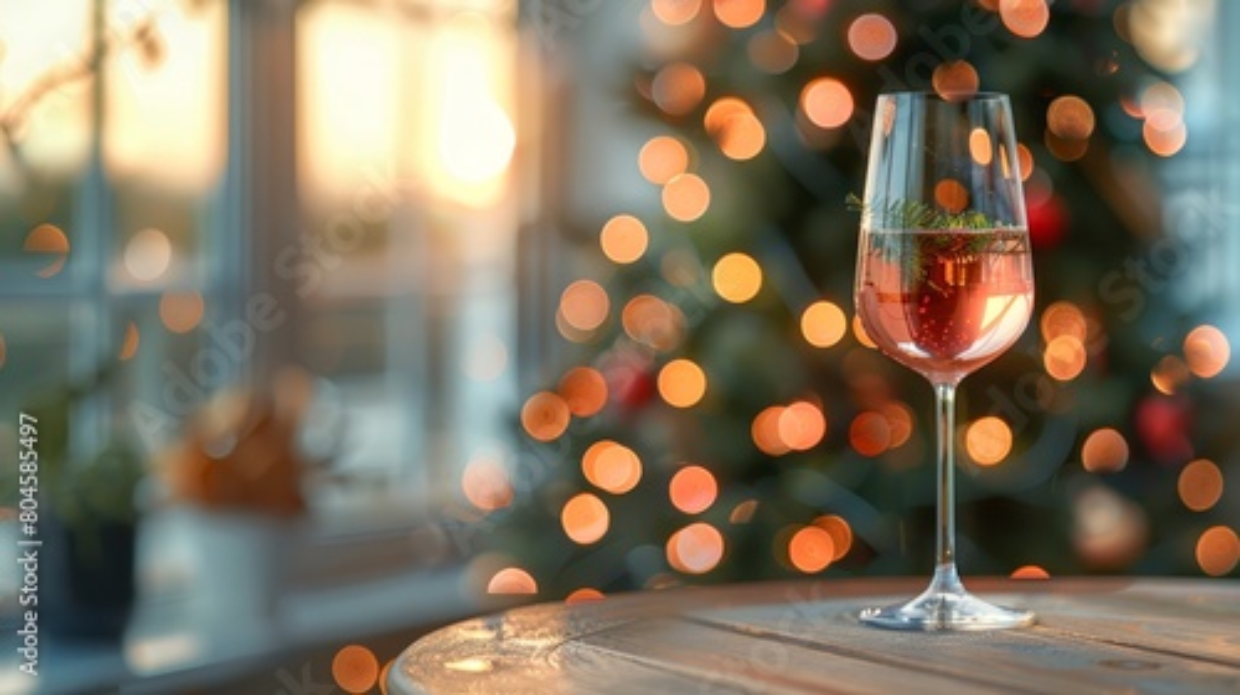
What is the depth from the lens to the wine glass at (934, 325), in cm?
114.1
